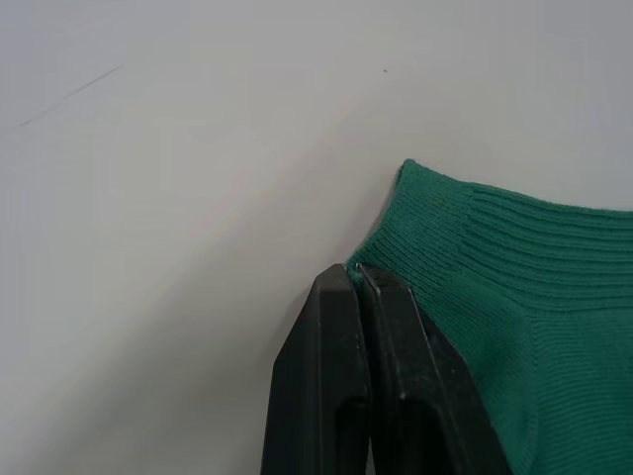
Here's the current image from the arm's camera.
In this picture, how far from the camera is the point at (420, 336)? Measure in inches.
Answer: Depth: 2.5 inches.
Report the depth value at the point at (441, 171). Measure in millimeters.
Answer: Roughly 122 millimeters from the viewpoint.
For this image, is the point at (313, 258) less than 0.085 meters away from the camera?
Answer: nope
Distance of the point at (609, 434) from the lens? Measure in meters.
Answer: I'd estimate 0.096 meters.
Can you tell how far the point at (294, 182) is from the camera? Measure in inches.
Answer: Depth: 4.3 inches.
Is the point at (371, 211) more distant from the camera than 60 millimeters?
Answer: yep
